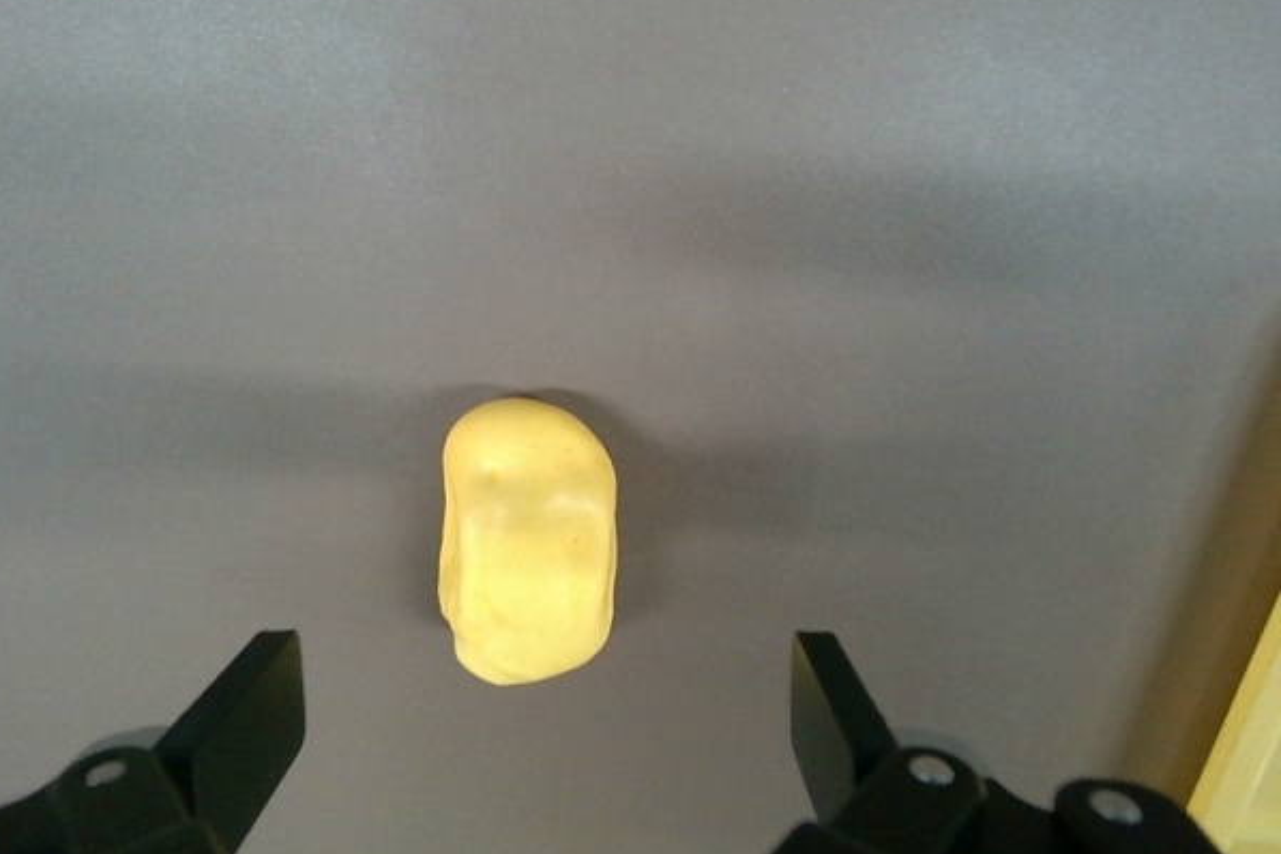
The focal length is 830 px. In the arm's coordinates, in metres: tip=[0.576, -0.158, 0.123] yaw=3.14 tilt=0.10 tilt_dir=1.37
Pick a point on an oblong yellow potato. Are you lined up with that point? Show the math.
Oblong yellow potato: pixel (531, 533)
Going straight down, the gripper lands at: (571, 531)
Error right in the picture ≈ -0.012 m
Error up in the picture ≈ 0.001 m
Picture right, in the arm's axes = (cos(yaw), sin(yaw)) = (cos(3.14), sin(3.14)) = (-1.000, 0.002)
Picture up, in the arm's axes = (-sin(yaw), cos(yaw)) = (-0.002, -1.000)
Move = error right × picture right + error up × picture up = -0.012 × (-1.000, 0.002) + 0.001 × (-0.002, -1.000) = (0.012, -0.001) m
Target = tip + move = (0.576, -0.158) + (0.012, -0.001) = (0.588, -0.159) m
Length of the move = √(0.012² + (-0.001)²) = 0.012 m
Lined up (within 0.02 m)? 0.012 < 0.02, so yes
